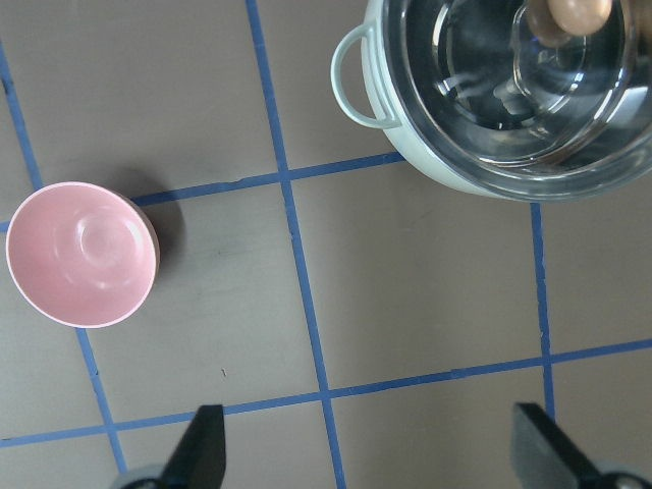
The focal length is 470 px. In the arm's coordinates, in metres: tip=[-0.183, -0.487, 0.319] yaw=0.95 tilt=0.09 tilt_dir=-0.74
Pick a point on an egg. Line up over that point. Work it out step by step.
Egg: pixel (581, 17)
Going straight down, the gripper lands at: (344, 241)
Error right in the image ~ 0.186 m
Error up in the image ~ 0.190 m
Image right, in the arm's axes = (cos(yaw), sin(yaw)) = (cos(0.95), sin(0.95)) = (0.582, 0.813)
Image up, in the arm's axes = (-sin(yaw), cos(yaw)) = (-0.813, 0.582)
Move = error right * image right + error up * image up = 0.186 * (0.582, 0.813) + 0.190 * (-0.813, 0.582) = (-0.046, 0.262) m
Goal = tip + move = (-0.183, -0.487) + (-0.046, 0.262) = (-0.229, -0.225) m
Distance to move = sqrt((-0.046)**2 + 0.262**2) = 0.266 m
Lined up to begin with (within 0.02 m)? 0.266 >= 0.02, so no
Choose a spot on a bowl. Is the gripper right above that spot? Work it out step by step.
Bowl: pixel (83, 247)
Going straight down, the gripper lands at: (344, 241)
Error right in the image ~ -0.259 m
Error up in the image ~ -0.001 m
Image right, in the arm's axes = (cos(yaw), sin(yaw)) = (cos(0.95), sin(0.95)) = (0.582, 0.813)
Image up, in the arm's axes = (-sin(yaw), cos(yaw)) = (-0.813, 0.582)
Move = error right * image right + error up * image up = -0.259 * (0.582, 0.813) + (-0.001) * (-0.813, 0.582) = (-0.150, -0.211) m
Goal = tip + move = (-0.183, -0.487) + (-0.150, -0.211) = (-0.333, -0.698) m
Distance to move = sqrt((-0.150)**2 + (-0.211)**2) = 0.259 m
Lined up (within 0.02 m)? 0.259 >= 0.02, so no
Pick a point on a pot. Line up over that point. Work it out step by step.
Pot: pixel (505, 104)
Going straight down, the gripper lands at: (344, 241)
Error right in the image ~ 0.138 m
Error up in the image ~ 0.127 m
Image right, in the arm's axes = (cos(yaw), sin(yaw)) = (cos(0.95), sin(0.95)) = (0.582, 0.813)
Image up, in the arm's axes = (-sin(yaw), cos(yaw)) = (-0.813, 0.582)
Move = error right * image right + error up * image up = 0.138 * (0.582, 0.813) + 0.127 * (-0.813, 0.582) = (-0.023, 0.186) m
Goal = tip + move = (-0.183, -0.487) + (-0.023, 0.186) = (-0.206, -0.301) m
Distance to move = sqrt((-0.023)**2 + 0.186**2) = 0.187 m
Lined up to begin with (within 0.02 m)? 0.187 >= 0.02, so no
